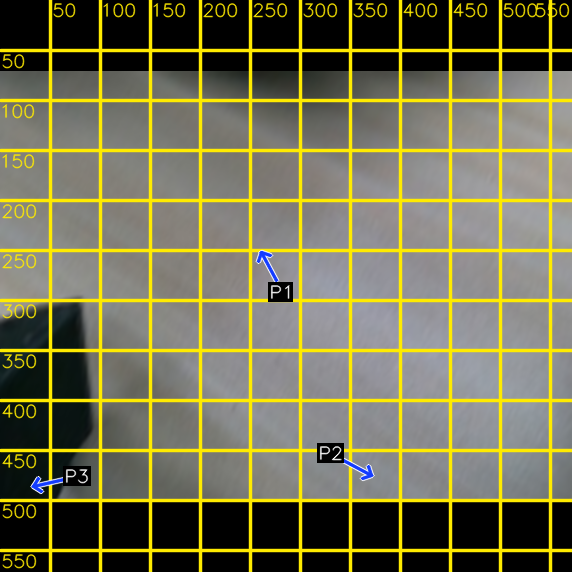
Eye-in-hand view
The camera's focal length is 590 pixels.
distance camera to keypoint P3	6.7 centimetres.
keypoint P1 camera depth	11.4 centimetres.
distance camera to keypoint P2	9.5 centimetres.
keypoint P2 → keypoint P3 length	5.2 centimetres.
